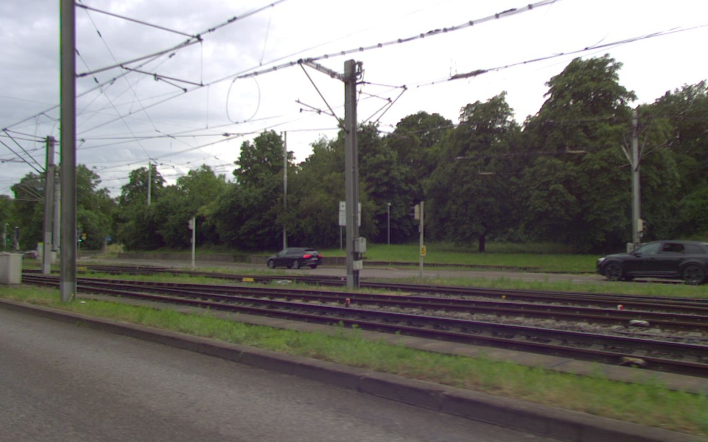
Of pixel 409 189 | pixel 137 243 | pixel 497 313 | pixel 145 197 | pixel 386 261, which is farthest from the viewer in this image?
pixel 145 197

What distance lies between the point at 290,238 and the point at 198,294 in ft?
102

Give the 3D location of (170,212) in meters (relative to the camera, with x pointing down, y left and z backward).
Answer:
(-0.84, 18.77, -57.91)

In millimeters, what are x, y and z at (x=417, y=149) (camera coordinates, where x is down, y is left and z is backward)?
(-7460, -6862, -59479)

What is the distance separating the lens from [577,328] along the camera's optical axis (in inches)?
390

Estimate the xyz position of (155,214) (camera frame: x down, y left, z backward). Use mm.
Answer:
(-693, 20743, -59319)

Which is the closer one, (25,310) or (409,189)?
(25,310)

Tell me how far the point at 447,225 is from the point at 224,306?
1161 inches

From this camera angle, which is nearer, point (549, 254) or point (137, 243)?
point (549, 254)

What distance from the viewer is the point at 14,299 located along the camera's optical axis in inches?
569

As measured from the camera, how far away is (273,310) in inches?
556

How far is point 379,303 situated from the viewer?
13897 mm

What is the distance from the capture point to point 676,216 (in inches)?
1813

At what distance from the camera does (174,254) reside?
190 ft

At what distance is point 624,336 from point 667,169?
113ft

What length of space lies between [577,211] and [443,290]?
23509mm

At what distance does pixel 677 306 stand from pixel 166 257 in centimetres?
5153

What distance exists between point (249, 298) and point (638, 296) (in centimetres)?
1131

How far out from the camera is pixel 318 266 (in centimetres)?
3694

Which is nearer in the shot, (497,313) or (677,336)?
(677,336)

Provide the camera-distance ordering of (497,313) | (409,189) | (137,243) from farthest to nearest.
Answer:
(137,243) > (409,189) > (497,313)

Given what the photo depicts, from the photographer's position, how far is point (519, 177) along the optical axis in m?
42.5

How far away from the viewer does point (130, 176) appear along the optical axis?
79.6 meters
